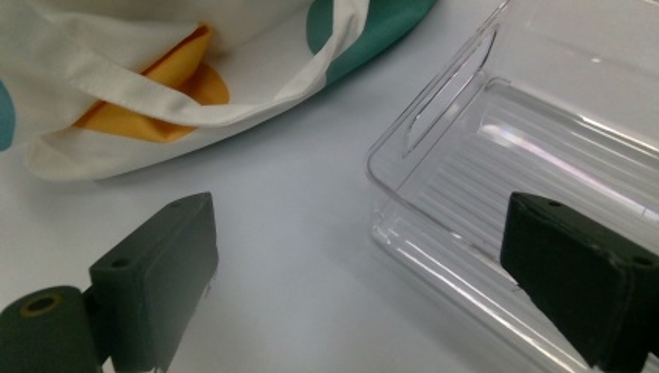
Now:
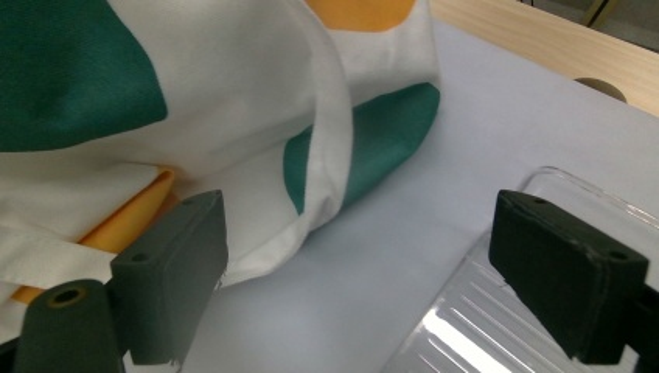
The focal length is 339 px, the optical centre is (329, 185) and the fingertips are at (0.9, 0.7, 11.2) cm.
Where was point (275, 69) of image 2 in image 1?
out of view
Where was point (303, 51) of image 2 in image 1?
out of view
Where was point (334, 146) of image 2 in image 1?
out of view
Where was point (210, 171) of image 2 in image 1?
[241, 38]
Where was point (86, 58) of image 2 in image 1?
out of view
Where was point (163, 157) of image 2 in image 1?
[203, 13]
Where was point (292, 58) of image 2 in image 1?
out of view
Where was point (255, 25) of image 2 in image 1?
out of view
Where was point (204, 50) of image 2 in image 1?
out of view
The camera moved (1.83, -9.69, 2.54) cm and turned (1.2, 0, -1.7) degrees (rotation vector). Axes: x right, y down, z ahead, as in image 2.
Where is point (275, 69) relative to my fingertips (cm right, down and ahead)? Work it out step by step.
In image 1: out of view, so can't triangulate
Depth ≈ 16.0 cm
Right of the camera = (x - centre x) × depth / focal length = (275 - 329) × 16.0 / 339 = -2.5 cm
Down from the camera = (y - centre y) × depth / focal length = (69 - 185) × 16.0 / 339 = -5.5 cm
Offset = (right, down, depth) - fingertips = (-2.5, -5.5, 16.0) - (0.9, 0.7, 11.2) = (-3.4, -6.2, 4.8) cm
If I closed now, would that point be between the fingertips? no
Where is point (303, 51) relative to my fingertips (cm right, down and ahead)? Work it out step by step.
In image 1: out of view, so can't triangulate
Depth ≈ 15.8 cm
Right of the camera = (x - centre x) × depth / focal length = (303 - 329) × 15.8 / 339 = -1.2 cm
Down from the camera = (y - centre y) × depth / focal length = (51 - 185) × 15.8 / 339 = -6.2 cm
Offset = (right, down, depth) - fingertips = (-1.2, -6.2, 15.8) - (0.9, 0.7, 11.2) = (-2.1, -6.9, 4.6) cm
If I closed now, would that point be between the fingertips? no
